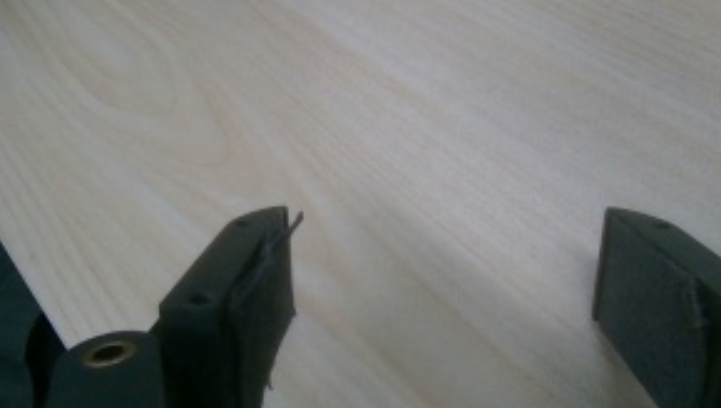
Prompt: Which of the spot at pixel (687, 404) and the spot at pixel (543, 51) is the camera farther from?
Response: spot at pixel (543, 51)

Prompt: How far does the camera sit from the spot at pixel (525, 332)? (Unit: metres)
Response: 0.111

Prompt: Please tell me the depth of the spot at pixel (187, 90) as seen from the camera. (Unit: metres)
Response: 0.170

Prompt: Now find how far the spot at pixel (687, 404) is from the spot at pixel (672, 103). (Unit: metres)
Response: 0.078

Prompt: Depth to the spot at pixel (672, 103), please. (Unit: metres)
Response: 0.121

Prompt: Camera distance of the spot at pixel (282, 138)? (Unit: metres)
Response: 0.151

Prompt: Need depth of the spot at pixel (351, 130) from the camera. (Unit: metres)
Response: 0.145

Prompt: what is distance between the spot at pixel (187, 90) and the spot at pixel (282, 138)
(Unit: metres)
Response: 0.041

